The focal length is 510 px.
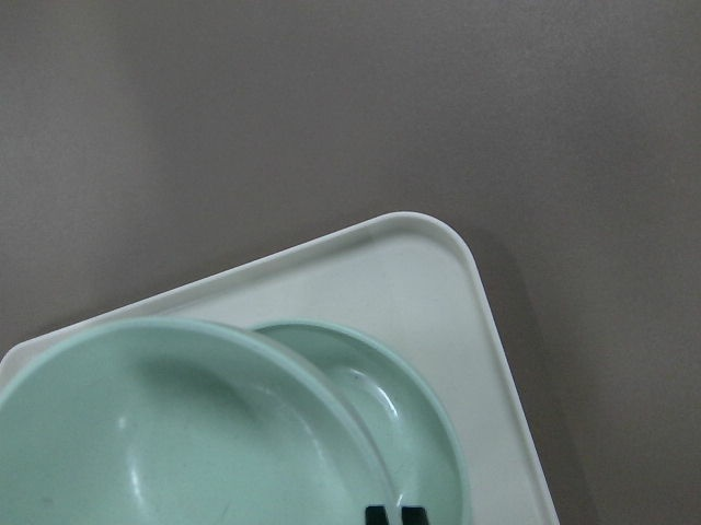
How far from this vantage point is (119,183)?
30.0cm

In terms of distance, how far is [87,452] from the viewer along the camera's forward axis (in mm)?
192

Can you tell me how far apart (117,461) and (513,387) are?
168mm

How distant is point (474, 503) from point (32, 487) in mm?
187

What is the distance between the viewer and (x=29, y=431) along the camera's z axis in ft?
0.61

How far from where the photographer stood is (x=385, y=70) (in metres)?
0.25

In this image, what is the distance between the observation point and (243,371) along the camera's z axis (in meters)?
0.20

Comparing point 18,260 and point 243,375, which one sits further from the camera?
point 18,260

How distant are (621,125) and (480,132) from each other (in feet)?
0.20

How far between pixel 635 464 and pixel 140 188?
290mm

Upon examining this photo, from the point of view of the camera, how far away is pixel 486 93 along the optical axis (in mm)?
237

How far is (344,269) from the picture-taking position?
0.845ft

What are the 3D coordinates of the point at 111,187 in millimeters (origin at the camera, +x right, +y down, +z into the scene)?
(-144, -44, 302)

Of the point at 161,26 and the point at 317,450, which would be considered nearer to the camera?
the point at 317,450

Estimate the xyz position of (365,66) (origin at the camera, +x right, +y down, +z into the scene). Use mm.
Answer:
(7, -98, 254)

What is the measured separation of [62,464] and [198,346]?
6.6 cm

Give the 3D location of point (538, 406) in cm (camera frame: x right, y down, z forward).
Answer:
(8.6, 6.7, 23.3)

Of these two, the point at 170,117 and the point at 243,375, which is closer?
the point at 243,375

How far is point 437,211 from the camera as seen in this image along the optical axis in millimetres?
244

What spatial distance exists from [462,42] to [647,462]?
8.15 inches

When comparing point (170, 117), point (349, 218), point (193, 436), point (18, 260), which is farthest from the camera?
point (18, 260)

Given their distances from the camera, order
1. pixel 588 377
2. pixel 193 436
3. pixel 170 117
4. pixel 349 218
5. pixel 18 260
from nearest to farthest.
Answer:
pixel 193 436 → pixel 588 377 → pixel 349 218 → pixel 170 117 → pixel 18 260

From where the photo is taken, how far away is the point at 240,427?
19.9cm
